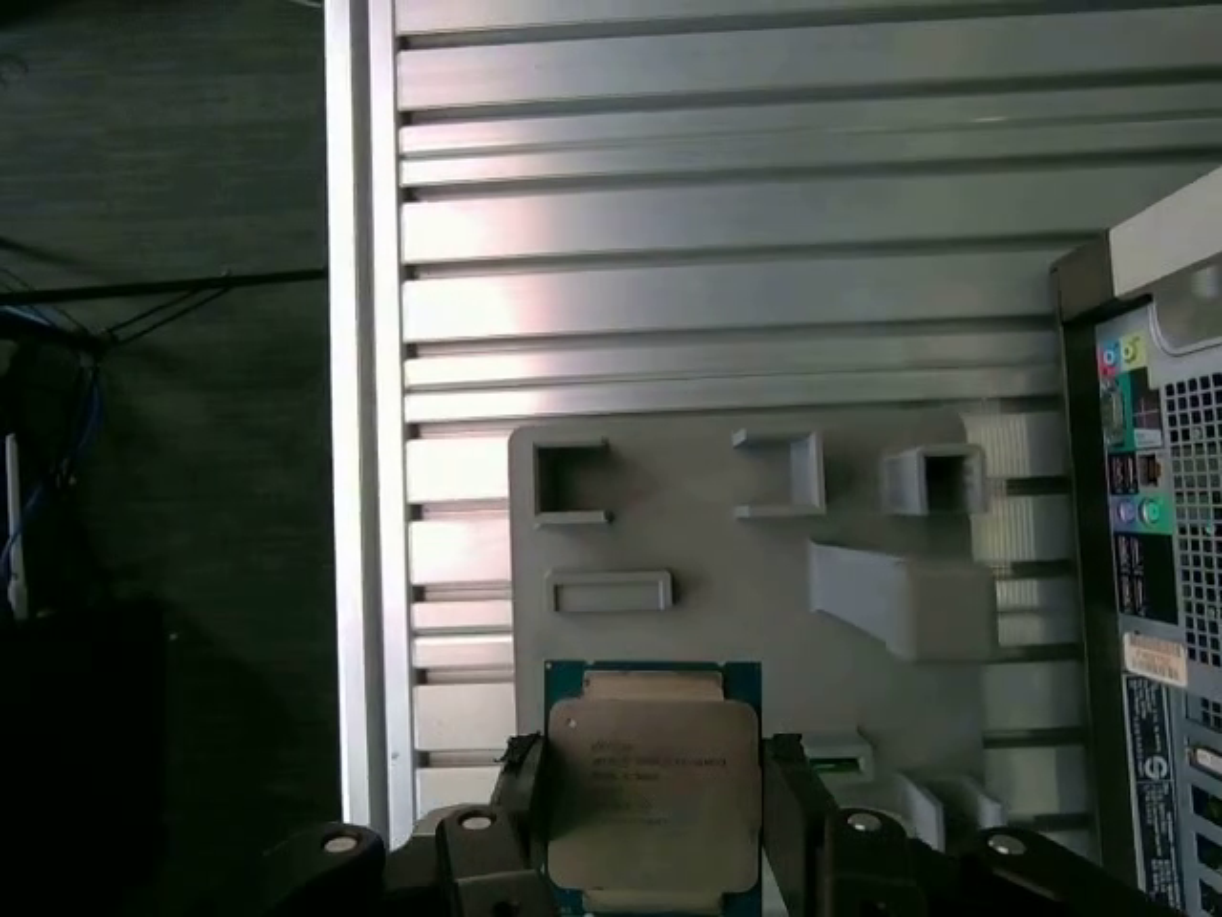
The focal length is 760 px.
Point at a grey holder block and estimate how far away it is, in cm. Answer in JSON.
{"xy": [930, 610], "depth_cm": 21.7}
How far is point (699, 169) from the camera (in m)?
0.38
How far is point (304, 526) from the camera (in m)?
1.22
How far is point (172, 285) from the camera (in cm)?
108.0
